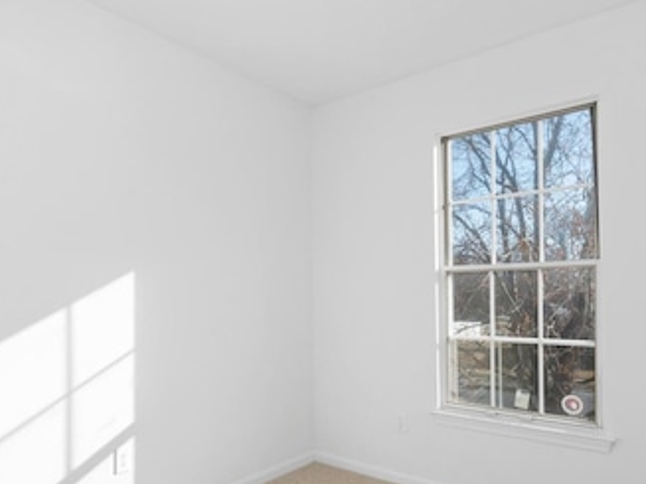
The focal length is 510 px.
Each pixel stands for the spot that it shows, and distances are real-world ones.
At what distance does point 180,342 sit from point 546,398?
219cm

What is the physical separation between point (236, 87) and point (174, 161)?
786 millimetres

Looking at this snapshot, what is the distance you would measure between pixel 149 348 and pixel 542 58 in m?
2.80

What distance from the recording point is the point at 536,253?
3053 mm

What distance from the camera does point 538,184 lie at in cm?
310

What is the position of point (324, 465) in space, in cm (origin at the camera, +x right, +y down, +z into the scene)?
(1, 173, 375)

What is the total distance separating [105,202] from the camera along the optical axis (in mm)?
2686

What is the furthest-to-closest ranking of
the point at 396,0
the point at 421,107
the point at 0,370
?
the point at 421,107, the point at 396,0, the point at 0,370

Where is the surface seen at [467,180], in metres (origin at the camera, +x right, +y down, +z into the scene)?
(0.95, -0.39, 3.42)

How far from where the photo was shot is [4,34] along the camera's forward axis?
239 centimetres

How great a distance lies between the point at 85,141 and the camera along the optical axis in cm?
264

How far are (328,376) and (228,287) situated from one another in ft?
3.72

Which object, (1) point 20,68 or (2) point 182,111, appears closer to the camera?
(1) point 20,68

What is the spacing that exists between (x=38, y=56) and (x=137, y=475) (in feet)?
7.16

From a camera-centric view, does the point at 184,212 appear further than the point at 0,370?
Yes

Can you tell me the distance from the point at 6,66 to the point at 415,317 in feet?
8.76

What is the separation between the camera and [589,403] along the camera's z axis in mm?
2761

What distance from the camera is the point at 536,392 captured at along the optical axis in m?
2.96

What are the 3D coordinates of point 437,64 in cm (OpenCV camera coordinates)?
(75, -114, 347)

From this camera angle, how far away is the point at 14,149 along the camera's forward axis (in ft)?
7.75

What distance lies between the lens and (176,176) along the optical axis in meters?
3.07

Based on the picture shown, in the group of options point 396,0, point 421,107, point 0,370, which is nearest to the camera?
point 0,370
